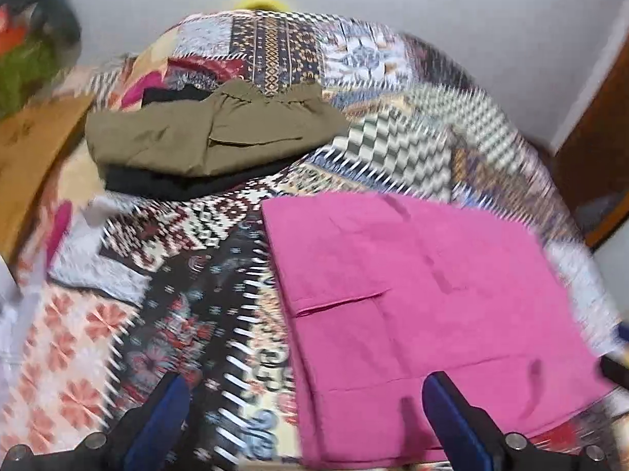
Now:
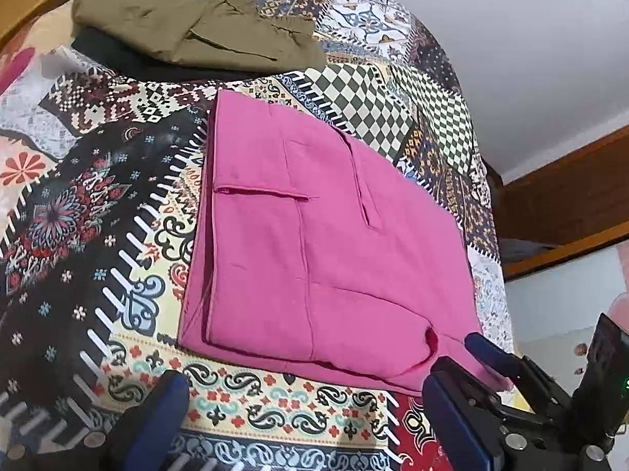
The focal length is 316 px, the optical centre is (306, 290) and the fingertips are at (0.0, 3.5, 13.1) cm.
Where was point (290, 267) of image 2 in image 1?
[385, 370]
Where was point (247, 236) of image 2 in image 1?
[338, 355]
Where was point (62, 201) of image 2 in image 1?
[155, 348]
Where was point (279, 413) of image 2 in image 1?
out of view
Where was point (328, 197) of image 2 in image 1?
[400, 278]
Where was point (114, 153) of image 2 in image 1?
[187, 292]
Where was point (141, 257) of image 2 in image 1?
[246, 394]
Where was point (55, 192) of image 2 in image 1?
[145, 340]
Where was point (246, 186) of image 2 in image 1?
[324, 303]
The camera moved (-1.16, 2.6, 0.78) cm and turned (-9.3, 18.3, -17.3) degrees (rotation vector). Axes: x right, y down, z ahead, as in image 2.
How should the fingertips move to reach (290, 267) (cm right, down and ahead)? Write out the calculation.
Same point in image 1: (385, 370)
Lens distortion: too large to triangulate
Depth: about 15.2 cm
Right of the camera = (x - centre x) * depth / focal length = (290 - 306) * 15.2 / 316 = -0.8 cm
Down from the camera = (y - centre y) * depth / focal length = (267 - 290) * 15.2 / 316 = -1.1 cm
Offset = (right, down, depth) - fingertips = (-0.8, -1.1, 15.2) - (0.0, 3.5, 13.1) = (-0.8, -4.6, 2.1) cm
If I closed now, would that point be between the fingertips? no
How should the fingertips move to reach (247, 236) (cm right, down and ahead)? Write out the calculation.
Same point in image 1: (338, 355)
Lens distortion: small
Without the rotation = (338, 355) rotated by (9.3, -18.3, 17.3) degrees = (224, 295)
Disparity in y = 295 - 236 = 59 px
Pixels from centre = 295 - 290 = 5 px
Depth = (focal length * move down - pixels from centre * move ahead) / disparity = (316 * 2.6 - 5 * 0.78) / 59 = (821.6 - 3.9) / 59 = 817.7 / 59 = 13.9 cm
Right of the camera = (x - centre x) * depth / focal length = (247 - 306) * 13.9 / 316 = -2.6 cm
Down from the camera = (y - centre y) * depth / focal length = (236 - 290) * 13.9 / 316 = -2.4 cm
Offset = (right, down, depth) - fingertips = (-2.6, -2.4, 13.9) - (0.0, 3.5, 13.1) = (-2.6, -5.9, 0.8) cm
If I closed now, would that point be between the fingertips? no
